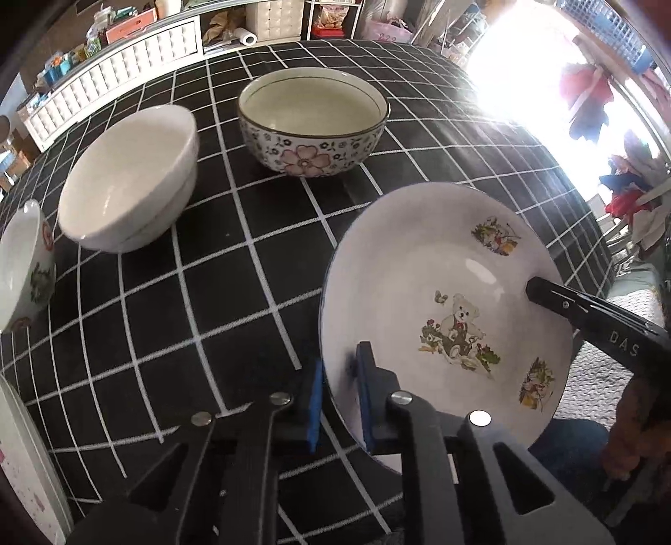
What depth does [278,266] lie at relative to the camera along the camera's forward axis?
157 millimetres

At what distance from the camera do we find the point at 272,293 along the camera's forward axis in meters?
0.150

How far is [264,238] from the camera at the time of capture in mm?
162

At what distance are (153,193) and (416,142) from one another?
23.0 centimetres

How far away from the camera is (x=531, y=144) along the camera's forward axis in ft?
0.957

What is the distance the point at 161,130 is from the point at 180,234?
81mm

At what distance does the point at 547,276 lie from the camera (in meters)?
0.145

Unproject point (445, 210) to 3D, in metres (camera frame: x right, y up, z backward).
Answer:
(0.069, 0.046, -0.153)

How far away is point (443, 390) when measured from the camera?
13.5cm

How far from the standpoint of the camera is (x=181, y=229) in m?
0.154

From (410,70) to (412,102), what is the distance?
0.430 feet

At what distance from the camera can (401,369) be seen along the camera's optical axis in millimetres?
134

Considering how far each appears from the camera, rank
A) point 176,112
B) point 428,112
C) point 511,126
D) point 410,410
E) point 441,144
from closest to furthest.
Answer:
point 410,410 → point 176,112 → point 441,144 → point 428,112 → point 511,126

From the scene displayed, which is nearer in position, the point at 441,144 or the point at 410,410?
the point at 410,410

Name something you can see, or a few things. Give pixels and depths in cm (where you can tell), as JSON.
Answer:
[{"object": "tabletop", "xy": [235, 319], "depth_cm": 14.2}, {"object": "smaller patterned bowl", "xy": [25, 268]}, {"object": "teddy-bear plate", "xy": [445, 302], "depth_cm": 15.4}]

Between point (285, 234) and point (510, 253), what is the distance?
162mm

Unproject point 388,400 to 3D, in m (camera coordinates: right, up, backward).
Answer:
(0.016, -0.038, -0.075)

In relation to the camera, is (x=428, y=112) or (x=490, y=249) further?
(x=428, y=112)
